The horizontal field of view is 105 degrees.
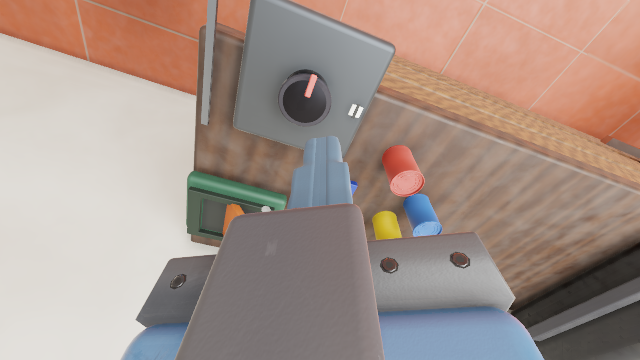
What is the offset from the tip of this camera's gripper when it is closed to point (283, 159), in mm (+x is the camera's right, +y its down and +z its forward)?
(-74, -25, 326)

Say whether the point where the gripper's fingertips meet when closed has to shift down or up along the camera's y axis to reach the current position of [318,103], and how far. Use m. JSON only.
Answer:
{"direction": "up", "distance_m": 0.089}

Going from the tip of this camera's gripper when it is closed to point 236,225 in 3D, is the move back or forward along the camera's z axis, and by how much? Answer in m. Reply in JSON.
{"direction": "back", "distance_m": 0.101}

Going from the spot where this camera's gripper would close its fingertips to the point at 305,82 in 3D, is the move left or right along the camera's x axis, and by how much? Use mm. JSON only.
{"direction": "left", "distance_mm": 22}

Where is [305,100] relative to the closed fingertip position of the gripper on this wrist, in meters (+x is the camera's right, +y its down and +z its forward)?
(-0.023, -0.092, 0.179)

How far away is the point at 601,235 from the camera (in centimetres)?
60.3

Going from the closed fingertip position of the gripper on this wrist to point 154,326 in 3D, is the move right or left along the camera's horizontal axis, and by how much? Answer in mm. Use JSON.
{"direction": "left", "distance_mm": 46}

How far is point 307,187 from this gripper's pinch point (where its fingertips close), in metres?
0.049

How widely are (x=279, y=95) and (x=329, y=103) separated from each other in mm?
68

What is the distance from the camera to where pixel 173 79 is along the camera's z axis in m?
1.156

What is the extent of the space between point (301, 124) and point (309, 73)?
69 millimetres

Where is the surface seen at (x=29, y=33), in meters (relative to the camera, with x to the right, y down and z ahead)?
(-1.221, -0.616, 1.050)

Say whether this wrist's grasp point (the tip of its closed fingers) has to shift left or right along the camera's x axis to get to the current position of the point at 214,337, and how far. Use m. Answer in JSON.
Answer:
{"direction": "left", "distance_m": 0.019}

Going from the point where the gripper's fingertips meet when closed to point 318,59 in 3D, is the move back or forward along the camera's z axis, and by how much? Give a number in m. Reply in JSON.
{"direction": "forward", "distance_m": 0.186}

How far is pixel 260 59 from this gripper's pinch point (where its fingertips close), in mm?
255

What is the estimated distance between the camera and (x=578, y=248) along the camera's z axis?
63.6 cm

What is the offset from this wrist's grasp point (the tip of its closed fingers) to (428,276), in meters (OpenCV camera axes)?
(0.024, 0.039, -0.095)

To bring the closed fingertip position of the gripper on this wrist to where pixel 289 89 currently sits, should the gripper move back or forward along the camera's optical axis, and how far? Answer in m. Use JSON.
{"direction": "forward", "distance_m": 0.173}

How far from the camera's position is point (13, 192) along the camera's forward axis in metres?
0.592

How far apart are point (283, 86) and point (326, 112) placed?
0.221ft
